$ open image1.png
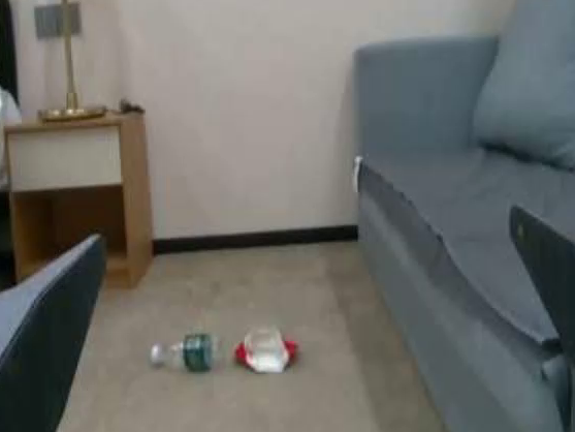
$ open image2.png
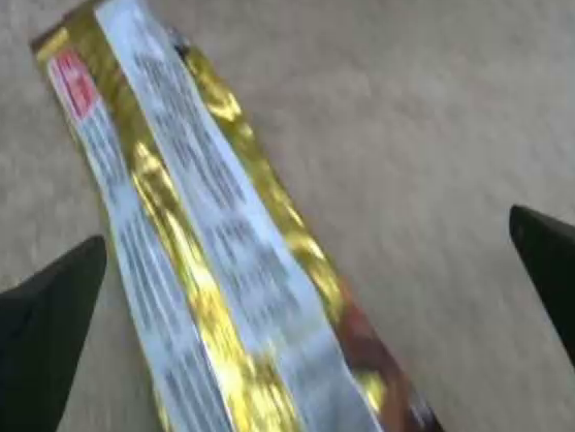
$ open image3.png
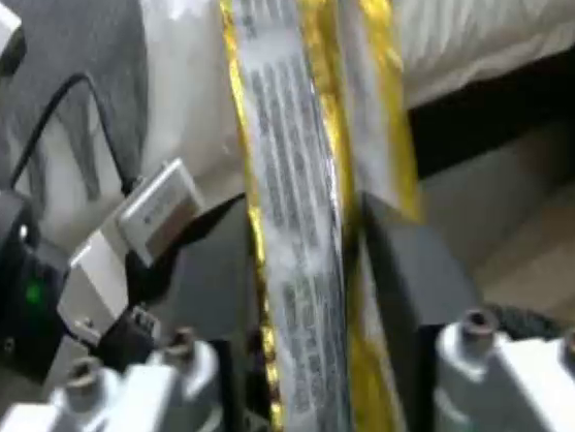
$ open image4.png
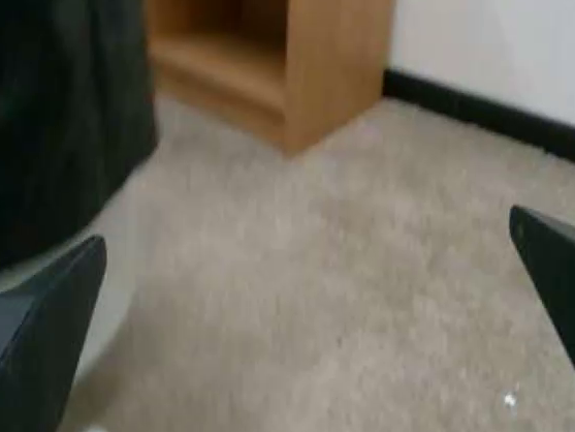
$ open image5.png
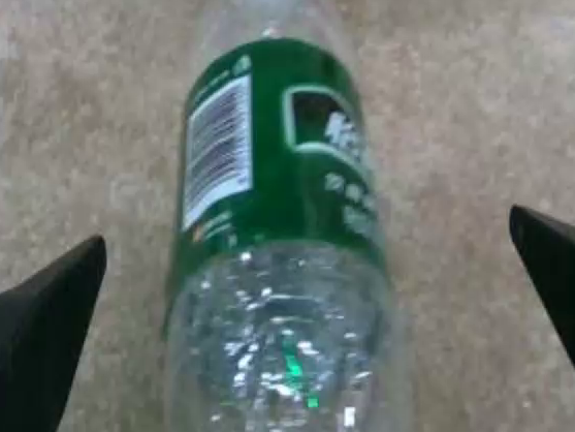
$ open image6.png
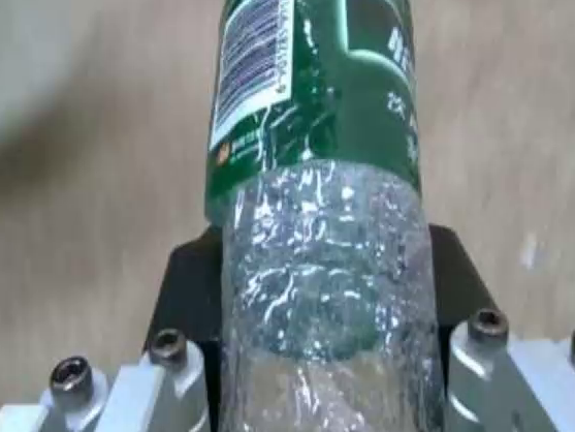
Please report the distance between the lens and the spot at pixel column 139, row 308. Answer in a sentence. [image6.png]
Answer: By my estimate, the spot at pixel column 139, row 308 is 1.0 feet from the camera.
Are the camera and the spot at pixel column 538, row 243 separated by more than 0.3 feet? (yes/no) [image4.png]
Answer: Yes.
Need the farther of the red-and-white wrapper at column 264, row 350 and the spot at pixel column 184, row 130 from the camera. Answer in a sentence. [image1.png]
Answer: Ranking the red-and-white wrapper at column 264, row 350 and the spot at pixel column 184, row 130 by depth, the farther comes out as the spot at pixel column 184, row 130.
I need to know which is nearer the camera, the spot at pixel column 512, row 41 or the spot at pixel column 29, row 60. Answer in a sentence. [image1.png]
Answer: Looking at the spot at pixel column 512, row 41 and the spot at pixel column 29, row 60, the camera sits closer to the spot at pixel column 512, row 41.
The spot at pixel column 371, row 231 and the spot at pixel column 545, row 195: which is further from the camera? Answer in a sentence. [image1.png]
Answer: Of the spot at pixel column 371, row 231 and the spot at pixel column 545, row 195, the one farther from the camera is the spot at pixel column 371, row 231.
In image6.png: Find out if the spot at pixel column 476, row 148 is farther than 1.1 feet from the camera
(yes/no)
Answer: Yes.
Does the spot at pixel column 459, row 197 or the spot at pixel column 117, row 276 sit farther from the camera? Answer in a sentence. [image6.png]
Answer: Of the pair the spot at pixel column 459, row 197 and the spot at pixel column 117, row 276, the one farther out is the spot at pixel column 459, row 197.
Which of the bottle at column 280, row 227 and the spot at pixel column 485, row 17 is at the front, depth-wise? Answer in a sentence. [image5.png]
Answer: Of the bottle at column 280, row 227 and the spot at pixel column 485, row 17, the camera is closer to the bottle at column 280, row 227.
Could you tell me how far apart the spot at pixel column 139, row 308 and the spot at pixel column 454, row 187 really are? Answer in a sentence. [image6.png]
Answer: The segment joining the spot at pixel column 139, row 308 and the spot at pixel column 454, row 187 has a length of 0.8 feet.
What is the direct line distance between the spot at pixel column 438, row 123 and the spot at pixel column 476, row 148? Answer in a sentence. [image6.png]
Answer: Going straight from the spot at pixel column 438, row 123 to the spot at pixel column 476, row 148 covers 0.1 feet.
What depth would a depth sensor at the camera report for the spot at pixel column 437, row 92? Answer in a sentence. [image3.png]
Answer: The distance from the camera to the spot at pixel column 437, row 92 is 2.8 feet.
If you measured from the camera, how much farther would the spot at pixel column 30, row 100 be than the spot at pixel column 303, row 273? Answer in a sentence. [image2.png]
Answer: The depth of the spot at pixel column 30, row 100 exceeds that of the spot at pixel column 303, row 273 by 0.1 feet.
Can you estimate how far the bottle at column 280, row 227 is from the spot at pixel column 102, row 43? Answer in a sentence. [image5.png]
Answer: The bottle at column 280, row 227 lies at a distance from the spot at pixel column 102, row 43 of about 0.5 feet.
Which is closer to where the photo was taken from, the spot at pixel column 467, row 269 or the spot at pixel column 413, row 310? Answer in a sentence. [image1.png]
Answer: Between the spot at pixel column 467, row 269 and the spot at pixel column 413, row 310, the one more in the foreground is the spot at pixel column 467, row 269.
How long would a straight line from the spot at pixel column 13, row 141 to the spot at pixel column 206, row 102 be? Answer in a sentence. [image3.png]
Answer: Between the spot at pixel column 13, row 141 and the spot at pixel column 206, row 102, the distance is 0.7 feet.
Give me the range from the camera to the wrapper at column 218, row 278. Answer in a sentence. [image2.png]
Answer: The estimated depth of the wrapper at column 218, row 278 from the camera is 0.6 feet.
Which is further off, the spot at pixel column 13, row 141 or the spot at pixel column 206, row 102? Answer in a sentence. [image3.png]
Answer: When the spot at pixel column 13, row 141 and the spot at pixel column 206, row 102 are compared by camera distance, the farther is the spot at pixel column 206, row 102.
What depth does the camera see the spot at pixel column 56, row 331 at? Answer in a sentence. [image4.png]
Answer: The spot at pixel column 56, row 331 sits 0.3 feet from the camera.
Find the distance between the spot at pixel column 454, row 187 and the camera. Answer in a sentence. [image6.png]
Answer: The range from the camera to the spot at pixel column 454, row 187 is 1.3 feet.
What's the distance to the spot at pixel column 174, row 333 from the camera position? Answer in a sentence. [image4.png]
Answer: In camera coordinates, the spot at pixel column 174, row 333 has a depth of 1.7 feet.
